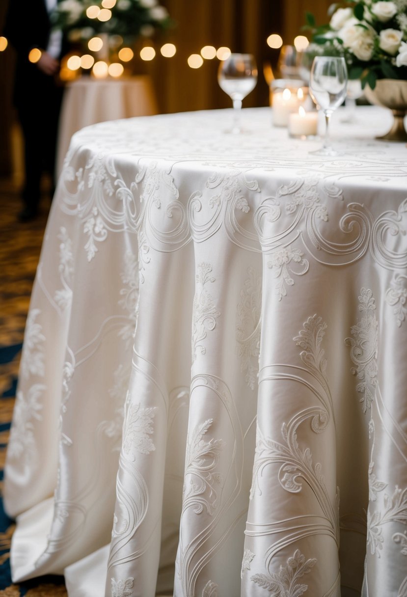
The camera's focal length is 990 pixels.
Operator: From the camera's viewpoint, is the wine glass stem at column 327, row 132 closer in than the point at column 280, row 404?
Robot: nope
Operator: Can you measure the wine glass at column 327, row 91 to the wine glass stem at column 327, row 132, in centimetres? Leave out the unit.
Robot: 10.1
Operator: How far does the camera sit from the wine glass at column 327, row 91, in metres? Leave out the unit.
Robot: 1.972
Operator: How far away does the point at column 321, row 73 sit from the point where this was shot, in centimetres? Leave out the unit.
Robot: 196.2
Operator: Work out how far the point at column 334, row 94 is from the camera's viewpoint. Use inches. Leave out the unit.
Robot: 77.8
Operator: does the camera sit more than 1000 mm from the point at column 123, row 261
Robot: yep
